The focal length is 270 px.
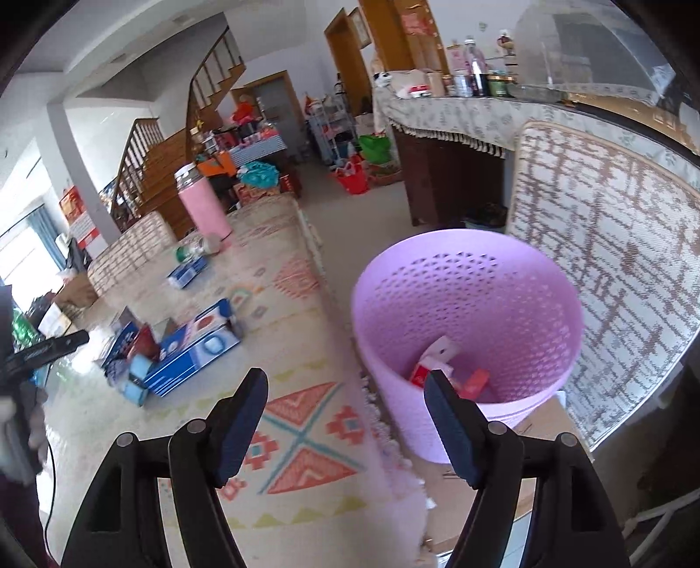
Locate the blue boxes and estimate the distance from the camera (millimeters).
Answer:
[197,350], 251 millimeters

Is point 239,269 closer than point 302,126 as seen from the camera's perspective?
Yes

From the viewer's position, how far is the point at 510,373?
303 mm

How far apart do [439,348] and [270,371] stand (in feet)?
0.831

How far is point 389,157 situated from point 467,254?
2.844 m

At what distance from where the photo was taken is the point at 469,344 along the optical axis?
364 mm

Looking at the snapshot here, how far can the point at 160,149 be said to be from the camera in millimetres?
3221

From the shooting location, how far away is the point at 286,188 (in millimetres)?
2810

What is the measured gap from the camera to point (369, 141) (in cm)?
250.7

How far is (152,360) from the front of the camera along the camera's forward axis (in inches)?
9.81

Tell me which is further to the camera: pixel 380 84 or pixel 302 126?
pixel 302 126

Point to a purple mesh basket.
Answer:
[473,306]

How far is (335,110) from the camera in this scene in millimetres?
3128

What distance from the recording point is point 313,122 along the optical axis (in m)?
3.346

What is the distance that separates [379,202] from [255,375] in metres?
2.381

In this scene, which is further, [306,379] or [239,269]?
[239,269]

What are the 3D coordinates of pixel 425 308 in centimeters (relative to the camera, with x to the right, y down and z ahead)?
(10.6, 0.9, 34.4)

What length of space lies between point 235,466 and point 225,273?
1.278 ft

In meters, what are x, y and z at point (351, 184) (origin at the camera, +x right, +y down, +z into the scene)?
(0.055, -1.167, 2.489)

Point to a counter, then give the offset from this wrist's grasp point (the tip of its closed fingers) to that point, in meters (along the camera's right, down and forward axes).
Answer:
(460, 114), offset (0.426, -0.736, 0.624)
